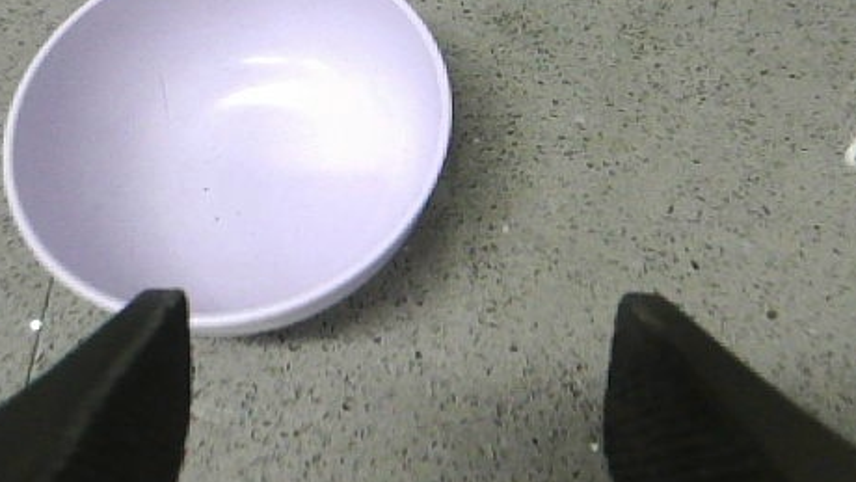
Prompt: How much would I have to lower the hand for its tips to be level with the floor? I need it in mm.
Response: 168mm

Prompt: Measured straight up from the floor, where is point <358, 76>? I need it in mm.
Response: 27mm

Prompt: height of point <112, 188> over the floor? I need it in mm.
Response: 26mm

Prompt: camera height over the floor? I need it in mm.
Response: 285mm

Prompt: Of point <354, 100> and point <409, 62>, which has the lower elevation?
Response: Point <354, 100>

